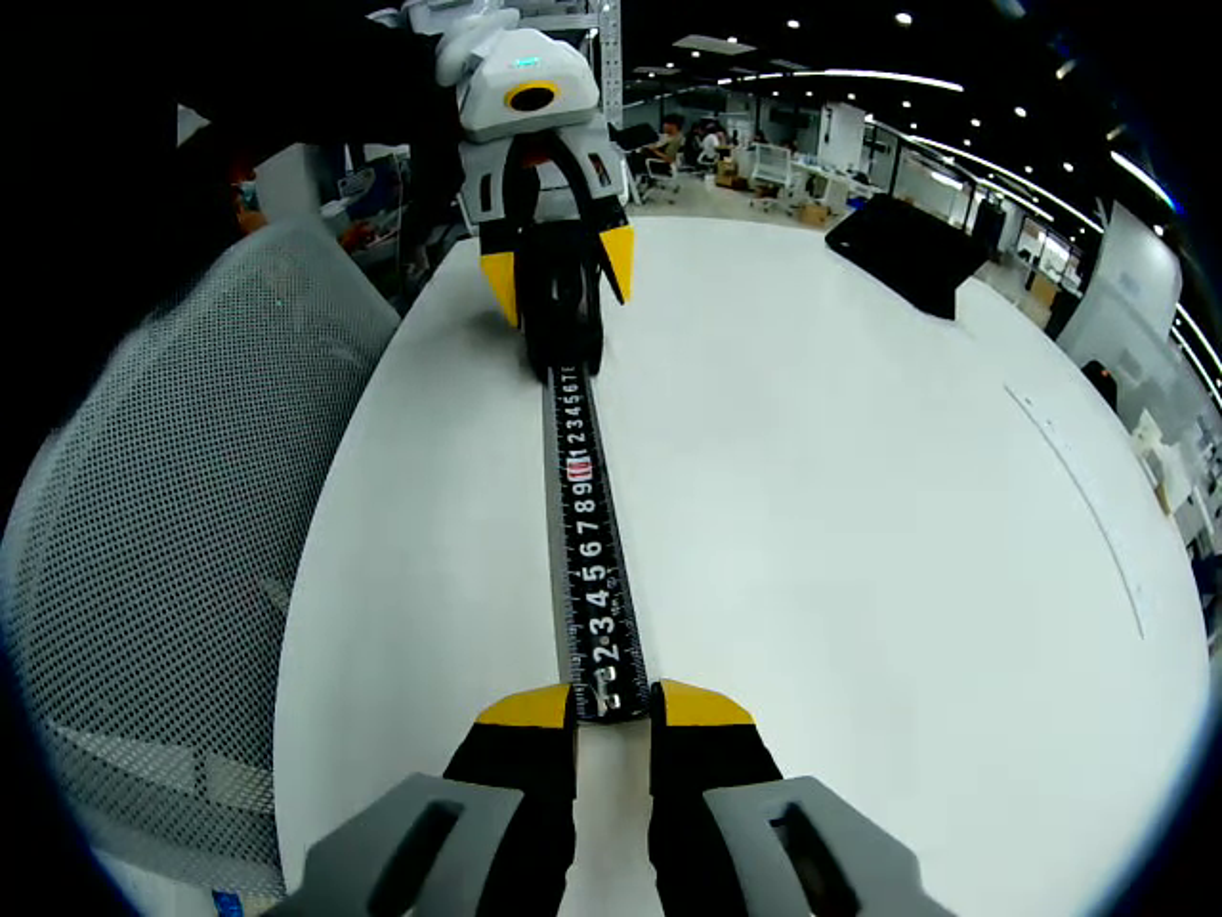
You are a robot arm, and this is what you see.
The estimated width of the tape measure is 2.5 cm.
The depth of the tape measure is 11.9 cm.
